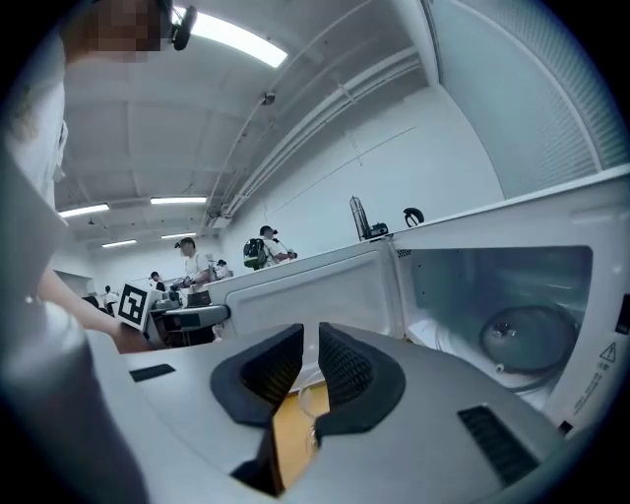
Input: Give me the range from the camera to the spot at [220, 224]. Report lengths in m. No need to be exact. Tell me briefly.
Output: 4.3 m, roughly.
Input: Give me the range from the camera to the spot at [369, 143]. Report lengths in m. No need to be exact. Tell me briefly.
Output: 1.7 m, roughly.
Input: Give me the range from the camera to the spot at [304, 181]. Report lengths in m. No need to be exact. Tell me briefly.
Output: 2.5 m, roughly.
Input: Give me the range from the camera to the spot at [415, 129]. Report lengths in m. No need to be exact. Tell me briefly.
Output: 1.2 m, roughly.
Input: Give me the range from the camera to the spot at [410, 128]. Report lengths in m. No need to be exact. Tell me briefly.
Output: 1.3 m, roughly.
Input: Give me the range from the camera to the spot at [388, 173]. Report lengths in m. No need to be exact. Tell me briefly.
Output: 1.6 m, roughly.
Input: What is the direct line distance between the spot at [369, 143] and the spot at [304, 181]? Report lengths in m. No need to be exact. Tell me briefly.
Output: Around 1.3 m.
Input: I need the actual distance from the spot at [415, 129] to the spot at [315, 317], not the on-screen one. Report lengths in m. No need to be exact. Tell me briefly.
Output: Around 2.1 m.
